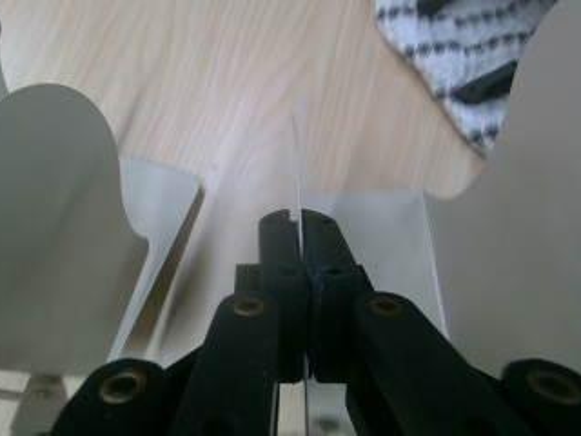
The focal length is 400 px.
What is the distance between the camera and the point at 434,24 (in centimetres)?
29.6

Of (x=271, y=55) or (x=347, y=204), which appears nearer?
(x=347, y=204)

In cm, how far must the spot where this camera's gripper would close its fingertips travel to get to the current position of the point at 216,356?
5.7

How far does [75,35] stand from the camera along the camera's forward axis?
0.999 feet

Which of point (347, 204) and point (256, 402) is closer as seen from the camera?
point (256, 402)

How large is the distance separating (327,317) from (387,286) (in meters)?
0.20

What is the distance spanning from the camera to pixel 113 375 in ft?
0.19

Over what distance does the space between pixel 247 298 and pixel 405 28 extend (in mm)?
282

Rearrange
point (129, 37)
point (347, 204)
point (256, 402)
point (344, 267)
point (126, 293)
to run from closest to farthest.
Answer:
point (256, 402) → point (344, 267) → point (126, 293) → point (347, 204) → point (129, 37)

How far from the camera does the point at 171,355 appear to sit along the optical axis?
254 mm

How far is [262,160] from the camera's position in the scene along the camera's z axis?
0.29 meters

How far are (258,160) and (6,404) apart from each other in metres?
0.23

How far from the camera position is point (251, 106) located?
0.30 m

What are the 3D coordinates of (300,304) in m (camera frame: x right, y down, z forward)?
(0.002, 0.018, 0.082)

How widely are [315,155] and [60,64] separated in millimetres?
215

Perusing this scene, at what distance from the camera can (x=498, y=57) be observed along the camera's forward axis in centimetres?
28.8

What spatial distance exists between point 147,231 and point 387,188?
0.566 ft

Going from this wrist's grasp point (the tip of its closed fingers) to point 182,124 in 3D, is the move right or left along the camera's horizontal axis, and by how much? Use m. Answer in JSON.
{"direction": "left", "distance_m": 0.081}

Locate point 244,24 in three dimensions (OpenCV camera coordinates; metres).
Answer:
(-0.038, -0.155, 0.312)

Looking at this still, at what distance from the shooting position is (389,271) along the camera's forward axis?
0.27 m

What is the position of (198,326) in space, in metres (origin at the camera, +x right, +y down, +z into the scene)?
(-0.062, 0.072, 0.259)

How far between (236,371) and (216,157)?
0.24 m

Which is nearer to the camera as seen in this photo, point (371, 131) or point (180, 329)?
point (180, 329)

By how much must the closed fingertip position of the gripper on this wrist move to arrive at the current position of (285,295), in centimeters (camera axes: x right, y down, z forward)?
(-0.1, 0.8, -3.2)

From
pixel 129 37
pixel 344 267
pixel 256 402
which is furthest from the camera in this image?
pixel 129 37

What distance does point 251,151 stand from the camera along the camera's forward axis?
288 mm

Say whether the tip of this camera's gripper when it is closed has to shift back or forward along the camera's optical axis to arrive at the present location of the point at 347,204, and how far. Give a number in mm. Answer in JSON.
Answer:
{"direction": "forward", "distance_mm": 168}
